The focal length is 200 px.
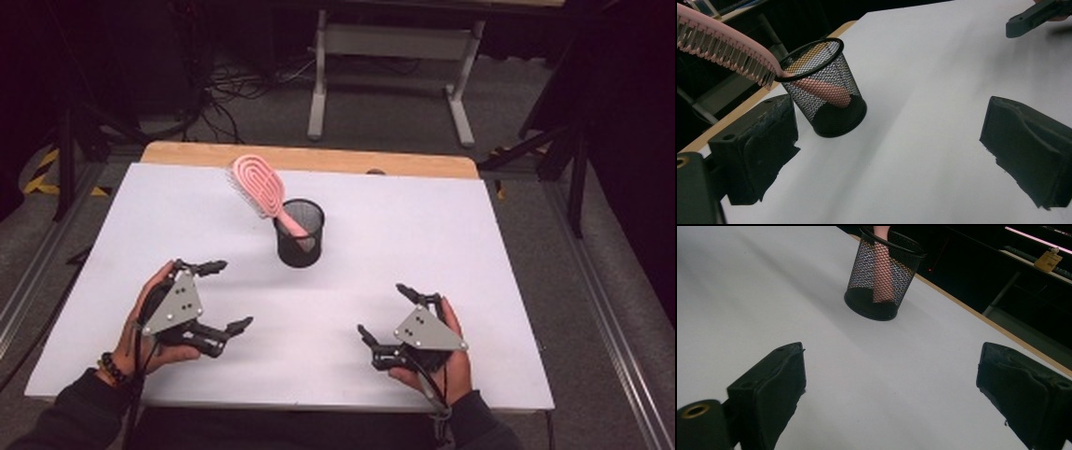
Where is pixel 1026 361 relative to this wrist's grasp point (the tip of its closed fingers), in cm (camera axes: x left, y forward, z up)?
(-4.5, -4.1, -0.2)

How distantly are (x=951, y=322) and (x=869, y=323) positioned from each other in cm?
17.2

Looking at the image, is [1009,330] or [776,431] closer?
[776,431]

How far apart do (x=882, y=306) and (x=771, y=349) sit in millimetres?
146

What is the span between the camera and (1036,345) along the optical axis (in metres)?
1.44

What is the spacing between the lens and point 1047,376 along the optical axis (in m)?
0.06

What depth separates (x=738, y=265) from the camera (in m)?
0.27

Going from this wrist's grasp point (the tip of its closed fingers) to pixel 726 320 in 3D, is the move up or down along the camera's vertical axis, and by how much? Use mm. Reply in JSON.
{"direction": "up", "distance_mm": 23}

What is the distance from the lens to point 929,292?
0.44m

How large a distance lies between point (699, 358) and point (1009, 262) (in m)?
1.19

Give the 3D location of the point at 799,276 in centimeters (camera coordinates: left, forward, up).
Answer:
(11.1, 30.1, 9.1)

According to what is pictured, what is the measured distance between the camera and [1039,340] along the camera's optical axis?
143.1 cm

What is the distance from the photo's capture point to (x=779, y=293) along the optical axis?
0.25 m

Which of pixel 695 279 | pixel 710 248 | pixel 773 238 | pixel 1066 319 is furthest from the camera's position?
pixel 1066 319

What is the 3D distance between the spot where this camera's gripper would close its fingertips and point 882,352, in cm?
12.0

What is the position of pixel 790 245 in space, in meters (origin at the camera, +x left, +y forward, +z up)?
(0.158, 0.378, 0.172)

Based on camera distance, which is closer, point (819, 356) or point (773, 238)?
point (819, 356)

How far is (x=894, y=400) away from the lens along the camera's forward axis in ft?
0.60

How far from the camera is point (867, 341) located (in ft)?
0.78

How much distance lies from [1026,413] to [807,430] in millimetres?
127

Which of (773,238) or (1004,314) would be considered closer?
(773,238)

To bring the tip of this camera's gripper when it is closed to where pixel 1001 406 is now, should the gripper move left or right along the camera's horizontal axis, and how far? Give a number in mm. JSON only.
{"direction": "right", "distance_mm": 40}

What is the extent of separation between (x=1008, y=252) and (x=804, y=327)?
1356mm

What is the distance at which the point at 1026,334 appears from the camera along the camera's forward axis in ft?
4.84

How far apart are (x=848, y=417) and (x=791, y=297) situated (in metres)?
0.17

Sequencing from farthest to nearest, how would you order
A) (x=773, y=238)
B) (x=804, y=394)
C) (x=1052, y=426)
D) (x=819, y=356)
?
1. (x=773, y=238)
2. (x=819, y=356)
3. (x=804, y=394)
4. (x=1052, y=426)

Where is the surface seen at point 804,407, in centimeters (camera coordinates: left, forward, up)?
(5.2, 15.1, -5.2)
